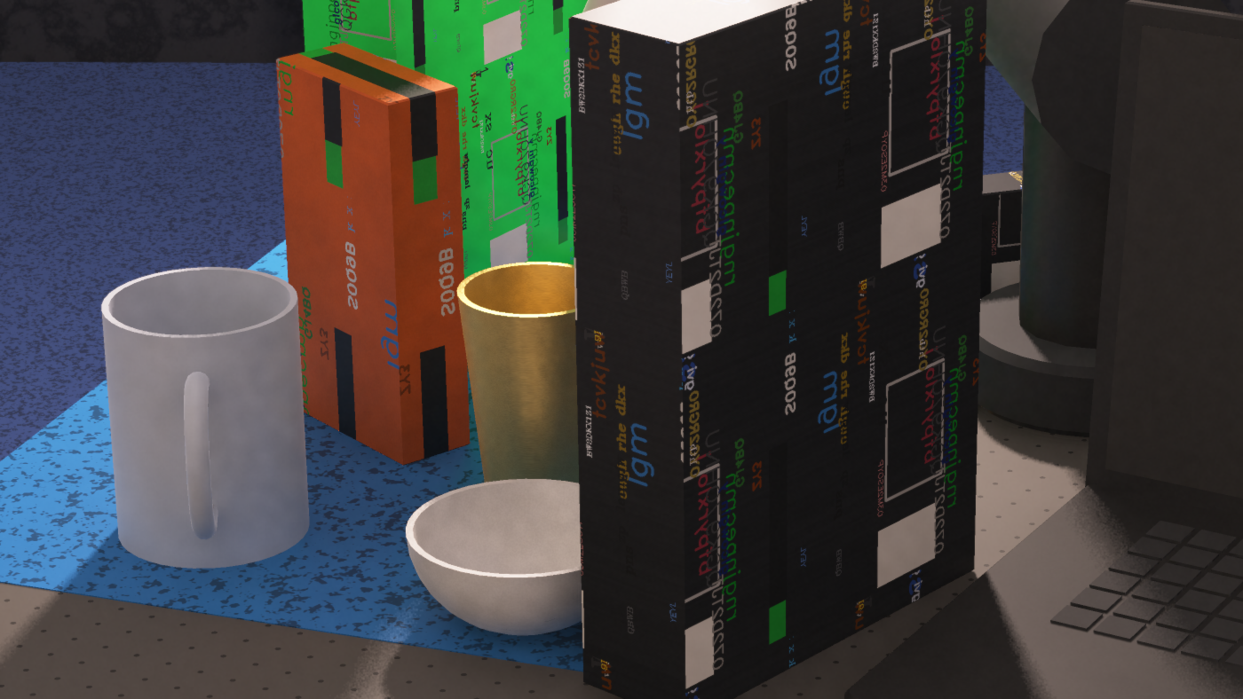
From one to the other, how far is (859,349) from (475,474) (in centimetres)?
26.5

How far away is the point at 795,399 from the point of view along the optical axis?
144.1cm

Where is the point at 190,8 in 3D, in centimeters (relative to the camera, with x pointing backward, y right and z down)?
(-462.1, -54.2, -43.0)

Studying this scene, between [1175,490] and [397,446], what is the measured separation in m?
0.35

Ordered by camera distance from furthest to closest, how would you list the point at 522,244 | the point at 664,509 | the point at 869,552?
the point at 522,244 > the point at 869,552 > the point at 664,509

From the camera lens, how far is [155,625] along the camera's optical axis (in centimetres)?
152.9

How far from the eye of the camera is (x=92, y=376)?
367.9 cm

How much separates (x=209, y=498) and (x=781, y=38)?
0.33 metres

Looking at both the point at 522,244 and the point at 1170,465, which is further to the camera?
the point at 522,244

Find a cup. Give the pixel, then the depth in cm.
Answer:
[523,369], 158.7 cm

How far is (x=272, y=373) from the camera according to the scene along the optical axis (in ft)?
5.12

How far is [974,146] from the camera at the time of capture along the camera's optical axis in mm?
1489

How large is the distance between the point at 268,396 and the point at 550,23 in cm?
33.0

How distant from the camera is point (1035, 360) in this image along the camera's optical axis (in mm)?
1693

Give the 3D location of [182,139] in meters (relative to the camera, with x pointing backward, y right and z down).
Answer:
(-4.365, -0.522, -0.250)

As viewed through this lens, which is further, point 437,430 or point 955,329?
point 437,430

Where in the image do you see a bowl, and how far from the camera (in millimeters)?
(502,545), 1561 millimeters

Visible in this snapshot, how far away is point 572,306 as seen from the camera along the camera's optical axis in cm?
163.4

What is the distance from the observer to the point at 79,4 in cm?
462.9
